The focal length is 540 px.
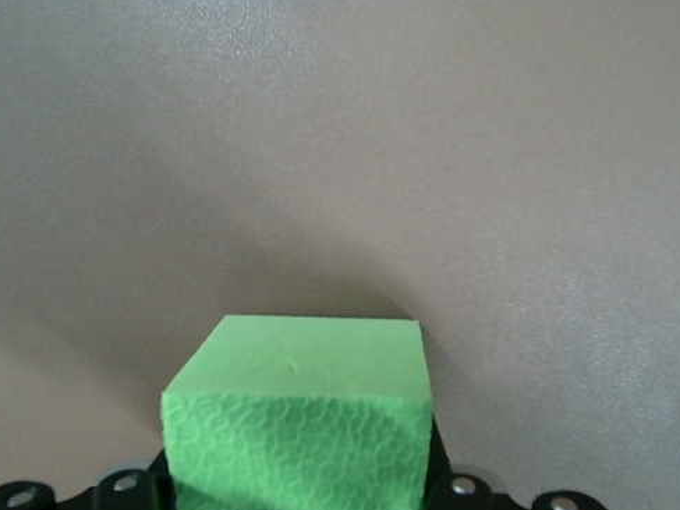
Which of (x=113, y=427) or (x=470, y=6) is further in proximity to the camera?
(x=113, y=427)

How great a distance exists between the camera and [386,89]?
0.158m

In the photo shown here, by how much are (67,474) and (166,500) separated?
0.083 m

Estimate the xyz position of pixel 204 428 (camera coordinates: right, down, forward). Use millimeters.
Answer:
(-28, 35, 111)

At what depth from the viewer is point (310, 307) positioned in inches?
6.65

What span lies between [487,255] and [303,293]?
5.7 centimetres

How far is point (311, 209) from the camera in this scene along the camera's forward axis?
165 mm

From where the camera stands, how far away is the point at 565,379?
0.548ft

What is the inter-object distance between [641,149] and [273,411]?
128 mm

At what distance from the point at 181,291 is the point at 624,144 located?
0.141 metres

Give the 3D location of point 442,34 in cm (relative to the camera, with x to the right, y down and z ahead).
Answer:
(3.0, -6.4, 15.5)

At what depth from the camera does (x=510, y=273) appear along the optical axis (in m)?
0.163

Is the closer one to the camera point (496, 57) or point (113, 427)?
point (496, 57)

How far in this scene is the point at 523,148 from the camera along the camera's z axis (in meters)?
0.158

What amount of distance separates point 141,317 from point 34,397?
4.7 centimetres

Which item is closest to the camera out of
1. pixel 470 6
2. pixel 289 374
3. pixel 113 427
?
pixel 289 374

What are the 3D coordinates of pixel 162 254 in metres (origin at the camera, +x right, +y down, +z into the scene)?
(-0.056, 0.000, 0.169)

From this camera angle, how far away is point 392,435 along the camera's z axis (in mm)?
110

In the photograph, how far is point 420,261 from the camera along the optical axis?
16.5cm

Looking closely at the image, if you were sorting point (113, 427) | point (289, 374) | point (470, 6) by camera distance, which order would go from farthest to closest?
point (113, 427) → point (470, 6) → point (289, 374)

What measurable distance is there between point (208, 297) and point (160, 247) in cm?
2.2

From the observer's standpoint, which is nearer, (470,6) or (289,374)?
(289,374)

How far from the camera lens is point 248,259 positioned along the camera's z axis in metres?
0.168
